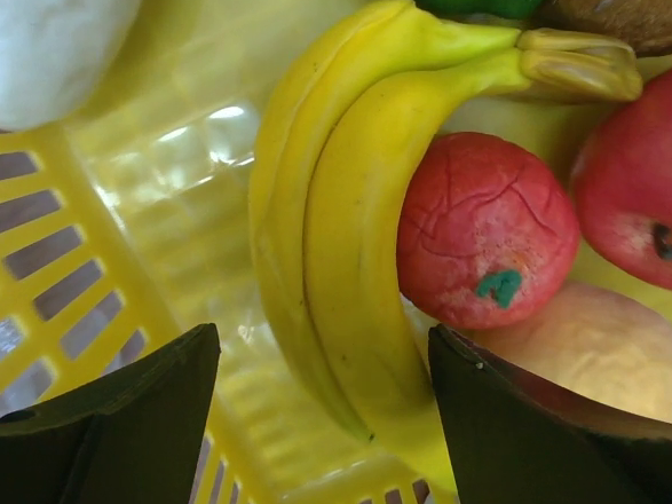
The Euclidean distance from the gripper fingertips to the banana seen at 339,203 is 0.050 m.
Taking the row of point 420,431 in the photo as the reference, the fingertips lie above it.
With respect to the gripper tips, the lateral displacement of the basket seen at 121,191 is 0.078 m left.
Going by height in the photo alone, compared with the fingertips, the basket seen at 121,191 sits higher.
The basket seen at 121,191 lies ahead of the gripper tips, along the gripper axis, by 0.056 m.
